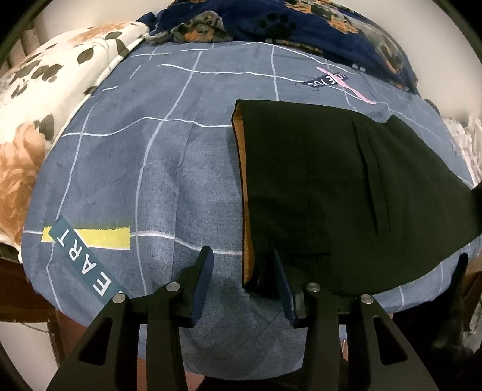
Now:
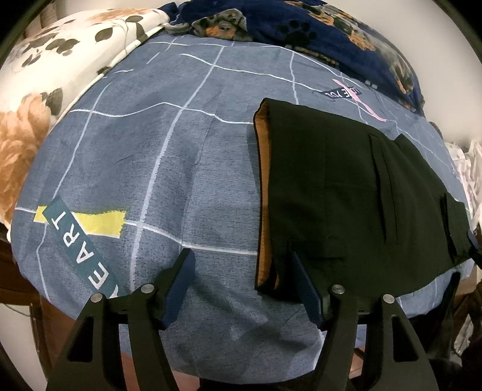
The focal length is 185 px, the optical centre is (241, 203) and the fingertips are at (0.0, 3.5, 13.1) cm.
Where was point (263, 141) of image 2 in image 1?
[241, 142]
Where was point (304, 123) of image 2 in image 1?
[279, 118]
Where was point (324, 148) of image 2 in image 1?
[303, 142]
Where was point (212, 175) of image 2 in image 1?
[194, 178]
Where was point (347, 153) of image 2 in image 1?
[328, 143]
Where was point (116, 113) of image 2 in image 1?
[104, 132]
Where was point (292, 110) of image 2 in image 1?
[265, 108]
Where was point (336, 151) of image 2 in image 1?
[315, 143]
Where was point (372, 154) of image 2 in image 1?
[357, 141]
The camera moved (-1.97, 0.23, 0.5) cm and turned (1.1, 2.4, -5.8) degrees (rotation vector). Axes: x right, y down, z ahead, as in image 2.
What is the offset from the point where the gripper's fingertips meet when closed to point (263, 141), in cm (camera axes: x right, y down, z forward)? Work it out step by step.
Same point in image 1: (241, 142)
Lens distortion: small
With the camera's turn undone = (241, 142) rotated by (-1.1, -2.4, 5.8) degrees = (239, 146)
Disparity in x = 239 - 263 = -24 px
Pixels from centre = 239 - 241 = -2 px
Depth = (focal length × move right - pixels from centre × move ahead) / disparity = (185 × (-1.97) - (-2) × 0.5) / (-24) = (-364.45 - (-1)) / (-24) = -363.45 / (-24) = 15.1 cm
Right of the camera ≈ 1.8 cm
Down from the camera ≈ -5.3 cm
Offset = (right, down, depth) - fingertips = (1.8, -5.3, 15.1) - (0.0, 3.5, 13.1) = (1.8, -8.8, 2.0) cm
If I closed now, would that point be between the fingertips? no
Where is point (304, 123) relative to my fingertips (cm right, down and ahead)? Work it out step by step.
Same point in image 1: (279, 118)
Lens distortion: too large to triangulate
Depth ≈ 13.9 cm
Right of the camera ≈ 5.3 cm
Down from the camera ≈ -6.7 cm
Offset = (right, down, depth) - fingertips = (5.3, -6.7, 13.9) - (0.0, 3.5, 13.1) = (5.3, -10.2, 0.8) cm
If I closed now, would that point be between the fingertips? no
